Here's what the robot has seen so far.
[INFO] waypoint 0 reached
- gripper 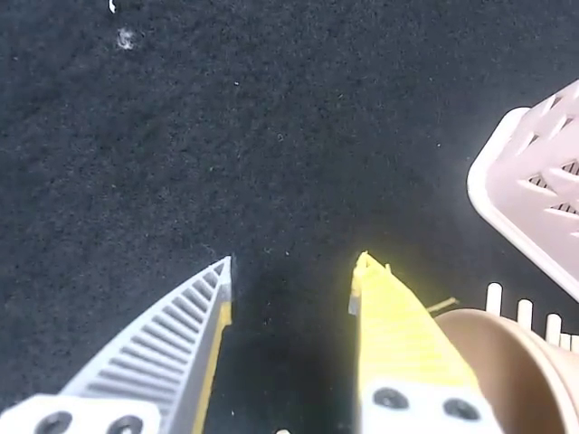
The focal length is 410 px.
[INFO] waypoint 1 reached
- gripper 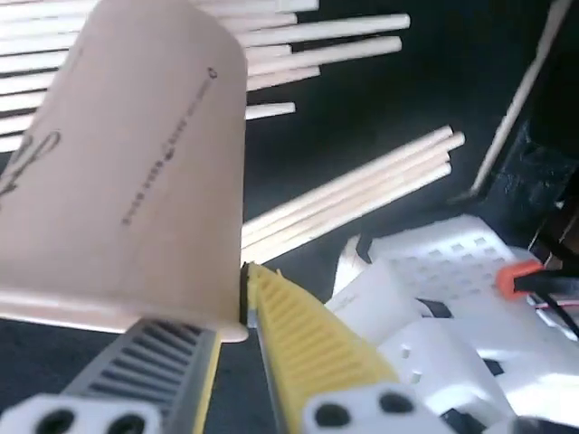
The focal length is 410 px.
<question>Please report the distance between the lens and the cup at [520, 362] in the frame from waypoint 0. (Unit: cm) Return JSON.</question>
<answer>{"result_cm": 11.4}</answer>
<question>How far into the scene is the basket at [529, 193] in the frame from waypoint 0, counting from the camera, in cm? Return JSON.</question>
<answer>{"result_cm": 16.7}</answer>
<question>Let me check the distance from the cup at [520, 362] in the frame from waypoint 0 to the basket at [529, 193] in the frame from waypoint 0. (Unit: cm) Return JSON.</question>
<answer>{"result_cm": 7.9}</answer>
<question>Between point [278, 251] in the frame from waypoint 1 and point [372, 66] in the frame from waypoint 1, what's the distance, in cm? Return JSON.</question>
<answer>{"result_cm": 10.0}</answer>
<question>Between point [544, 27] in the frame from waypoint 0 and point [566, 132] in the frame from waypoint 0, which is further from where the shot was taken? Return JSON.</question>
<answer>{"result": "point [544, 27] in the frame from waypoint 0"}</answer>
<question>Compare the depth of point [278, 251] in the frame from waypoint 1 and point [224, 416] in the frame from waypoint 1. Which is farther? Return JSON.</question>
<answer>{"result": "point [224, 416] in the frame from waypoint 1"}</answer>
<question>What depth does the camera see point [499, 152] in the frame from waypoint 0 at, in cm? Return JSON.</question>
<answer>{"result_cm": 19.1}</answer>
